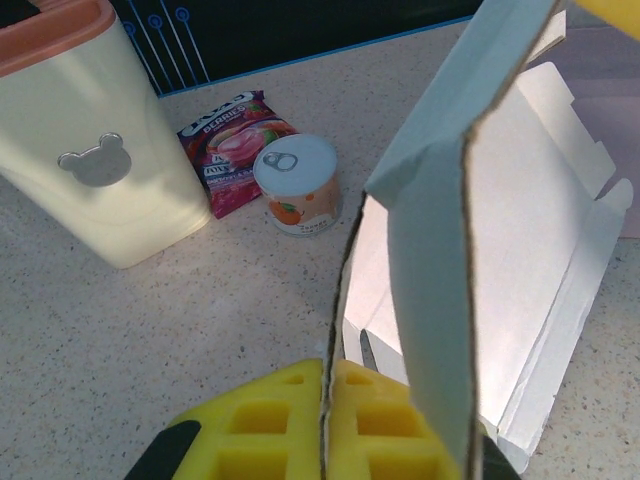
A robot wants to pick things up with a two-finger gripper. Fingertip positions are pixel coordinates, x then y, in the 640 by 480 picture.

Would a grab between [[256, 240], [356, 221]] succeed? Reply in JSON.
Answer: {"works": false, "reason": "slips"}

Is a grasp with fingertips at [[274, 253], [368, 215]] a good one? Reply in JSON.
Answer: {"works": false, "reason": "misses"}

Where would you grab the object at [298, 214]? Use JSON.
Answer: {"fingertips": [[255, 198], [347, 174]]}

